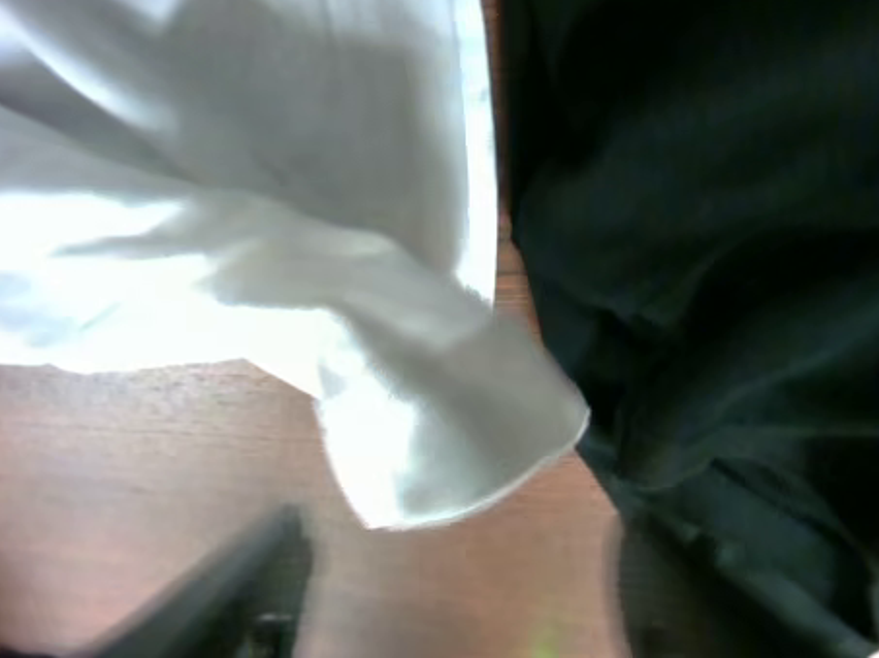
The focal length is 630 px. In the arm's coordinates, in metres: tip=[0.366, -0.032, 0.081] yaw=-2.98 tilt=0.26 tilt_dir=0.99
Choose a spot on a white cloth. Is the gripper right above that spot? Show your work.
White cloth: at (169, 181)
Spot straight below the gripper: (518, 264)
Error right in the image ≈ -0.098 m
Error up in the image ≈ 0.011 m
Image right, in the arm's axes = (cos(yaw), sin(yaw)) = (cos(-2.98), sin(-2.98)) = (-0.987, -0.161)
Image up, in the arm's axes = (-sin(yaw), cos(yaw)) = (0.161, -0.987)
Move = error right × image right + error up × image up = -0.098 × (-0.987, -0.161) + 0.011 × (0.161, -0.987) = (0.098, 0.005) m
Target = tip + move = (0.366, -0.032) + (0.098, 0.005) = (0.464, -0.027) m
Distance to move = √(0.098² + 0.005²) = 0.098 m
Lined up (within 0.02 m)? 0.098 ≥ 0.02, so no
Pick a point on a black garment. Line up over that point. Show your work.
Black garment: at (800, 121)
Spot straight below the gripper: (518, 264)
Error right in the image ≈ 0.053 m
Error up in the image ≈ 0.043 m
Image right, in the arm's axes = (cos(yaw), sin(yaw)) = (cos(-2.98), sin(-2.98)) = (-0.987, -0.161)
Image up, in the arm's axes = (-sin(yaw), cos(yaw)) = (0.161, -0.987)
Move = error right × image right + error up × image up = 0.053 × (-0.987, -0.161) + 0.043 × (0.161, -0.987) = (-0.045, -0.051) m
Target = tip + move = (0.366, -0.032) + (-0.045, -0.051) = (0.321, -0.083) m
Distance to move = √((-0.045)² + (-0.051)²) = 0.068 m
Lined up before moving (within 0.02 m)? 0.068 ≥ 0.02, so no
